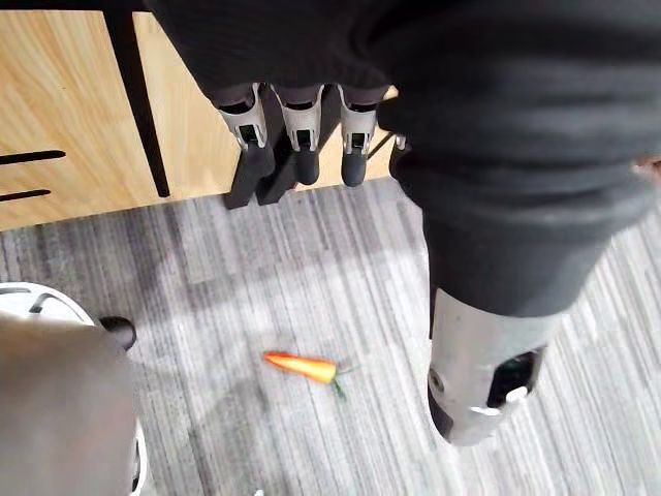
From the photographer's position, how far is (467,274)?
7.2 centimetres

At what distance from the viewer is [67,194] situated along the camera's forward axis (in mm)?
403

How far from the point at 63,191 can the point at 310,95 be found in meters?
0.43

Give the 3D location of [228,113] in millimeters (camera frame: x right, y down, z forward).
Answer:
(-42, -55, 120)

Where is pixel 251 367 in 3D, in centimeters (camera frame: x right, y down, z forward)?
(-17.4, 21.7, 62.0)

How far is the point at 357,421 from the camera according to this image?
0.68 meters

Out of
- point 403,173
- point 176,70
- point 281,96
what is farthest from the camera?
point 176,70

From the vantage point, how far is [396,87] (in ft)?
0.20

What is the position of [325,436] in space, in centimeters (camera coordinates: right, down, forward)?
(-2.8, 37.0, 64.8)

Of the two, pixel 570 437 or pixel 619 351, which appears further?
pixel 619 351

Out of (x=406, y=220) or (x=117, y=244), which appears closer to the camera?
(x=117, y=244)

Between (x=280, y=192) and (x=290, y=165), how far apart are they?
0.437 feet

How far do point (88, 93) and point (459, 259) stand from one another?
0.32 m

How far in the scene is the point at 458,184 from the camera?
0.06 meters

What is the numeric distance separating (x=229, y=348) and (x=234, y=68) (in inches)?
23.82

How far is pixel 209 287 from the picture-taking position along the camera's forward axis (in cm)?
61.8

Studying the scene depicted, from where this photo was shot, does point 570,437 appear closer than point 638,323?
Yes

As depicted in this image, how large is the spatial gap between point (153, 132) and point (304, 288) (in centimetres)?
42.6

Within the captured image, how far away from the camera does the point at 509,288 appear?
0.222ft

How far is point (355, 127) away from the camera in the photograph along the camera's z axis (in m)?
0.15

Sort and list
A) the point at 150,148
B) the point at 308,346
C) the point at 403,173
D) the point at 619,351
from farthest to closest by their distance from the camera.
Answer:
the point at 619,351 → the point at 308,346 → the point at 150,148 → the point at 403,173

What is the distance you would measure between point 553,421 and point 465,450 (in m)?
0.30

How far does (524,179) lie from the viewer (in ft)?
0.18
